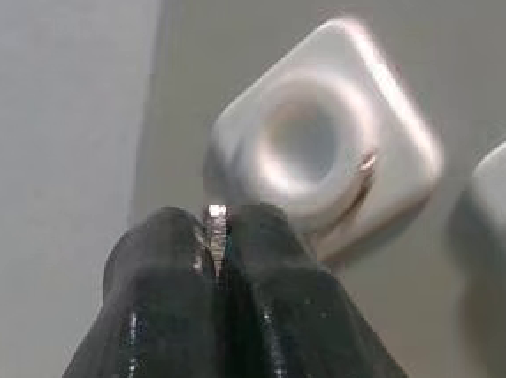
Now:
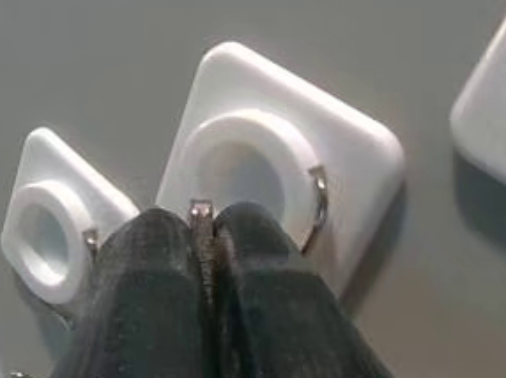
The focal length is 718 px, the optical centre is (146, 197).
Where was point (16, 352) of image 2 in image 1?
hidden
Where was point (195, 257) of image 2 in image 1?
on the gripper
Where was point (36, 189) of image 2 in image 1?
[323, 83]
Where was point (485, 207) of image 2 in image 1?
moved
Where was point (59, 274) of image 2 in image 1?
[297, 183]
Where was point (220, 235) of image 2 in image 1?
on the gripper
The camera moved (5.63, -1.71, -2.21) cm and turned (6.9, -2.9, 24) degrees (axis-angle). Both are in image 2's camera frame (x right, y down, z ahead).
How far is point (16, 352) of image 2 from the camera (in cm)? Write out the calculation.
Same point in image 1: hidden, so can't triangulate
Estimated depth ≈ 19.4 cm
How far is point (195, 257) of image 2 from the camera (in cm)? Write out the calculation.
Same point in image 1: it moves with the camera, so can't triangulate
Estimated depth ≈ 9.0 cm
